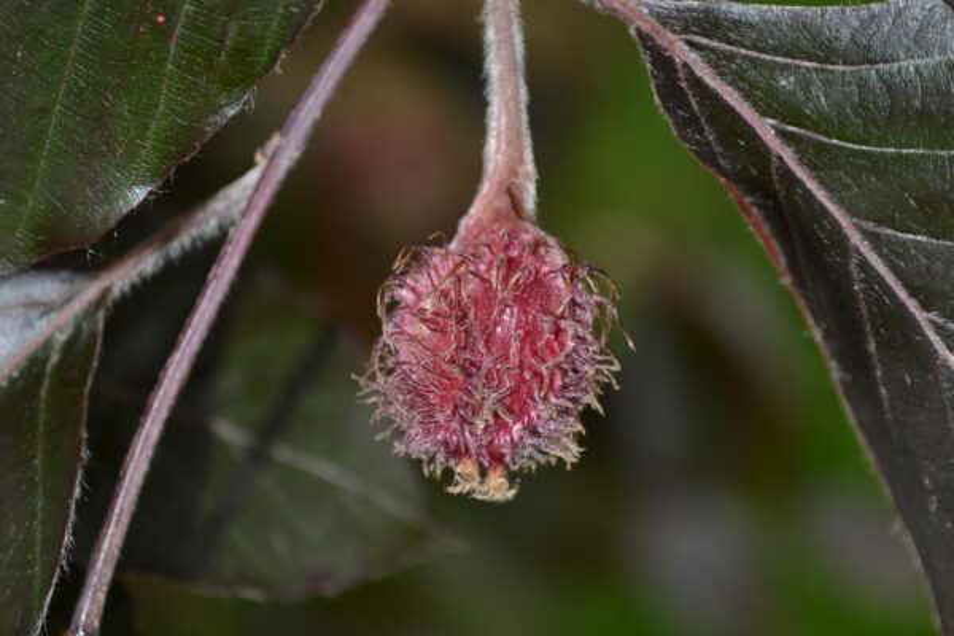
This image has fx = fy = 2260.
Give your best guess for how wide the spiny fruit husk at (490, 355) is. ~14 mm
I'm trying to figure out if the spiny fruit husk at (490, 355) or the shadowed leaf at (280, 473) is closer to the camera. Which? The spiny fruit husk
What's the spatial distance between the spiny fruit husk at (490, 355) and the shadowed leaf at (280, 473)? ~45 mm
